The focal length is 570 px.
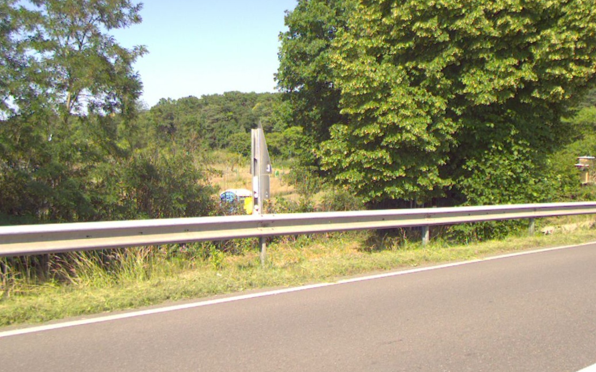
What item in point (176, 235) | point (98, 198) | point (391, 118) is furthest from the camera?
point (98, 198)

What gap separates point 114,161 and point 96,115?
4.99ft

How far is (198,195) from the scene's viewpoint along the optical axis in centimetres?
1827

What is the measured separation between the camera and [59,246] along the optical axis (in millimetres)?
5942

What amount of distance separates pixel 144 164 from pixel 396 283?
449 inches

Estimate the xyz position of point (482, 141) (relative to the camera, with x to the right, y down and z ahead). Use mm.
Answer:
(5306, -1281, 17510)

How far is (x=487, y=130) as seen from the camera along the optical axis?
16645 mm

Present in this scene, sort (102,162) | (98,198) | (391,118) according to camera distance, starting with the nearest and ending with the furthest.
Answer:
(391,118), (102,162), (98,198)

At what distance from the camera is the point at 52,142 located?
1443cm

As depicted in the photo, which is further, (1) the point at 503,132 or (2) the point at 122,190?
(2) the point at 122,190

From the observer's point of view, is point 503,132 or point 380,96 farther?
point 503,132

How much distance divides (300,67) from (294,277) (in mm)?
15386

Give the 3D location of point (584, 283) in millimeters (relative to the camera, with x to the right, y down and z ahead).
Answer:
(3788, 1248, 8240)

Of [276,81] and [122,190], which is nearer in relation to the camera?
[122,190]

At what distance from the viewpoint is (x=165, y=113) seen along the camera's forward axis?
63.9 feet

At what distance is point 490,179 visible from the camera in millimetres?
16929

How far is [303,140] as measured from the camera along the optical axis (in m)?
25.2

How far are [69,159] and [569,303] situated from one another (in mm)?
13772

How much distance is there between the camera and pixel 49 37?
1533 centimetres

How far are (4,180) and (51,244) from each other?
11059mm

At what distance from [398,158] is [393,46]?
2915 mm

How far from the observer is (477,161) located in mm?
17132

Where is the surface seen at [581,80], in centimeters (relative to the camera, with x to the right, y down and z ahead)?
(768, -280, 1675)
